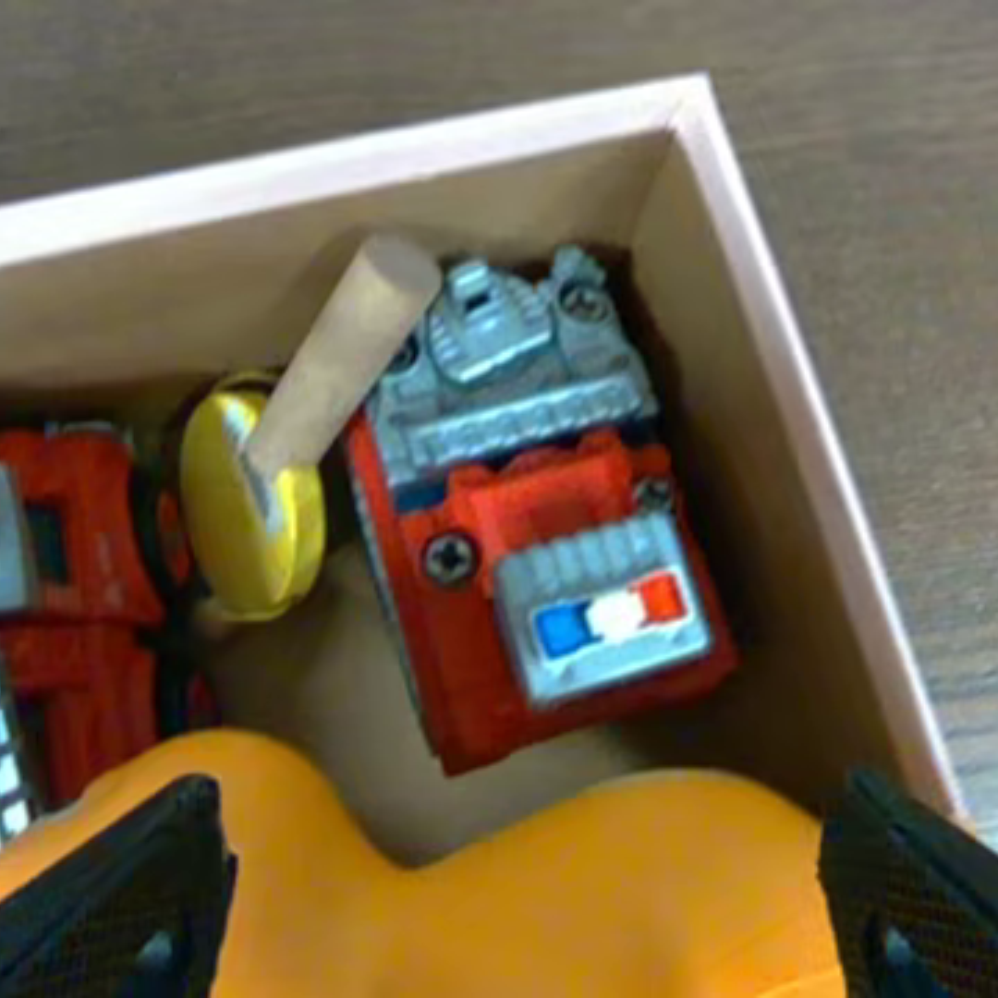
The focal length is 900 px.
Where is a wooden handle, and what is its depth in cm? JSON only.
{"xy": [386, 289], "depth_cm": 15.2}
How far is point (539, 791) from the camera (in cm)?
22.1
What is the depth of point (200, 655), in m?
0.218
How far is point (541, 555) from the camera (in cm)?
14.7
